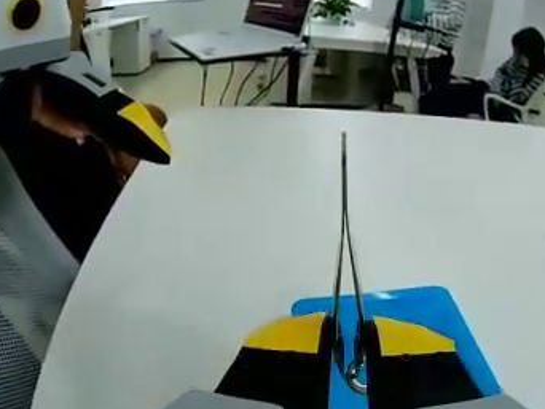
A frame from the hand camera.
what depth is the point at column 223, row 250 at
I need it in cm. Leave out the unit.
35.2
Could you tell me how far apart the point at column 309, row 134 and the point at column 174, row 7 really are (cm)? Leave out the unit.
434.4
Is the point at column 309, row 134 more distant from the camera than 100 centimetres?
no
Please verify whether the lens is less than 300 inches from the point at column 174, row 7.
yes
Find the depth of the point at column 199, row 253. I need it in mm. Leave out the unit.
346
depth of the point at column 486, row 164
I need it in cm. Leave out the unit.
51.4
